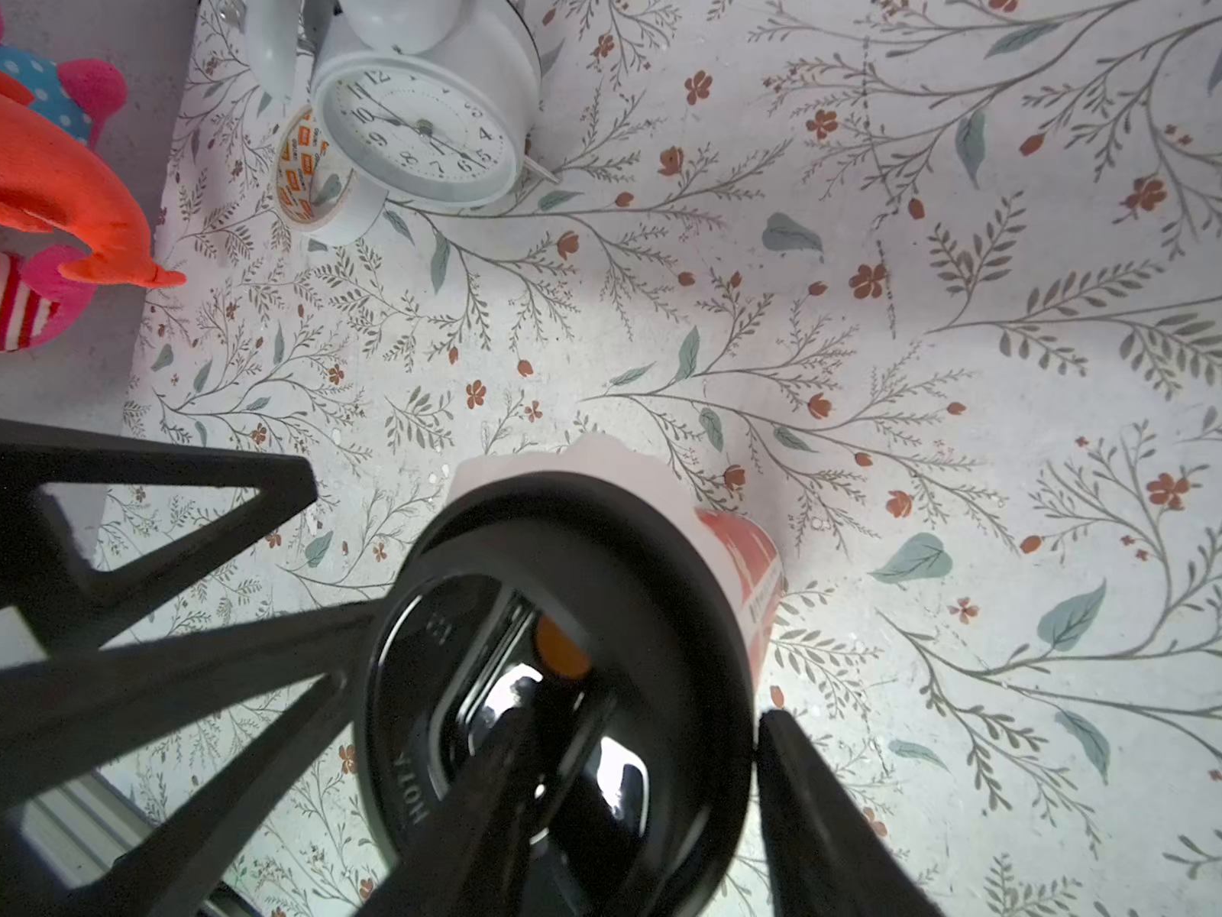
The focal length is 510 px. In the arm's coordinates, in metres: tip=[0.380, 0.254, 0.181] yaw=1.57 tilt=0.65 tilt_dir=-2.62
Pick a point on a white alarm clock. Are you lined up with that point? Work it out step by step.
White alarm clock: pixel (419, 136)
Going straight down, the gripper lands at: (650, 741)
Gap right in the image ≈ -0.173 m
Gap up in the image ≈ 0.221 m
Image right, in the arm's axes = (cos(yaw), sin(yaw)) = (cos(1.57), sin(1.57)) = (0.001, 1.000)
Image up, in the arm's axes = (-sin(yaw), cos(yaw)) = (-1.000, 0.001)
Move = gap right × image right + gap up × image up = -0.173 × (0.001, 1.000) + 0.221 × (-1.000, 0.001) = (-0.221, -0.173) m
New position = tip + move = (0.380, 0.254) + (-0.221, -0.173) = (0.159, 0.081) m
Length of the move = √((-0.221)² + (-0.173)²) = 0.281 m
Lined up (within 0.02 m)? 0.281 ≥ 0.02, so no
